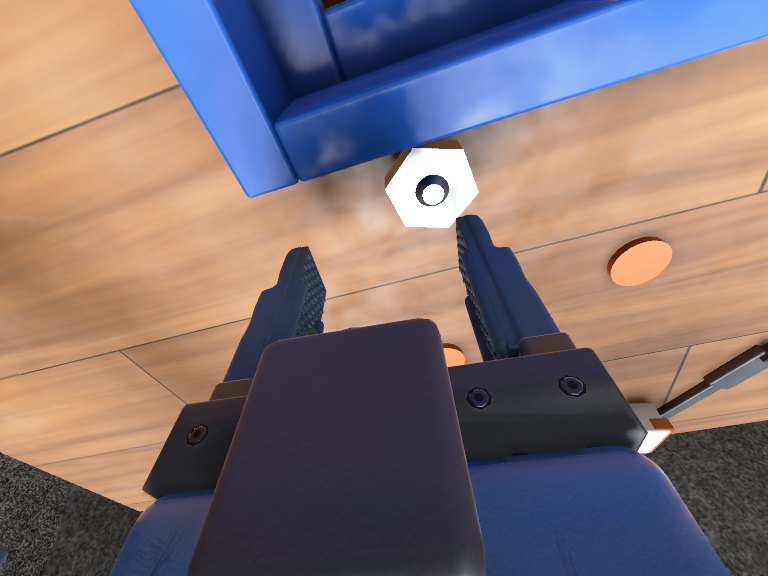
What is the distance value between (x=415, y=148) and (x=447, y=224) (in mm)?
41

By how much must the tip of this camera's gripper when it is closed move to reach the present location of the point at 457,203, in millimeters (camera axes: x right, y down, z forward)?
(34, -26, 3)

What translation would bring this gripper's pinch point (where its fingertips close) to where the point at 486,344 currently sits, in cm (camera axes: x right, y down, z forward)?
(3.5, 3.4, -4.2)

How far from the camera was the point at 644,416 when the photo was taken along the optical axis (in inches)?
12.52

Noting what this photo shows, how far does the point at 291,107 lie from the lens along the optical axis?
12.4cm

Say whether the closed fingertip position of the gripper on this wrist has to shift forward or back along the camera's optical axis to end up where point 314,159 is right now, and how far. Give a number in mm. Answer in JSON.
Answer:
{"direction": "back", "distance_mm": 39}

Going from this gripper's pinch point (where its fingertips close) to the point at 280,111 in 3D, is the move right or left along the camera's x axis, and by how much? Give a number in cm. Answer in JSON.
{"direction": "left", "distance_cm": 3.9}

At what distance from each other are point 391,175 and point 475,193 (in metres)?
0.040

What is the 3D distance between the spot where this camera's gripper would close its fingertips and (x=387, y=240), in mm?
50

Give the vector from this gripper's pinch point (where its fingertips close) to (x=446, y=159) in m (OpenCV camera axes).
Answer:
(0.026, -0.042, -0.011)

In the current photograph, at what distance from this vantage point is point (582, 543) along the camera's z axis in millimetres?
46

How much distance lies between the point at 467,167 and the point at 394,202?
3.6 centimetres

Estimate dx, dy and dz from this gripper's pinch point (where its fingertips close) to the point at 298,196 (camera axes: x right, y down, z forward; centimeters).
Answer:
(-4.9, -3.6, 2.8)

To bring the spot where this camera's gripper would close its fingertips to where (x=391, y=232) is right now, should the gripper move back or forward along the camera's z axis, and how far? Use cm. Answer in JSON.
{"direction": "forward", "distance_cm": 4.4}

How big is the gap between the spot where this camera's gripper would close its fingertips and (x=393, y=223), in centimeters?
4.7

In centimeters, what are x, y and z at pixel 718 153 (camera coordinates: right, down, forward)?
(17.6, -7.1, 17.6)

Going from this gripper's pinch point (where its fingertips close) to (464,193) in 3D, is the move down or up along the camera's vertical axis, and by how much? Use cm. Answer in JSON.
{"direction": "up", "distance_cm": 3.0}

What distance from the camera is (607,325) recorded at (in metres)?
0.259

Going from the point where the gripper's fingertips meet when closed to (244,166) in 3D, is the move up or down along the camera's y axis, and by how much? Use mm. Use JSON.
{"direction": "up", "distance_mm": 29}

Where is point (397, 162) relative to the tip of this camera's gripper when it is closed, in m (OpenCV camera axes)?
(0.005, -0.044, -0.002)
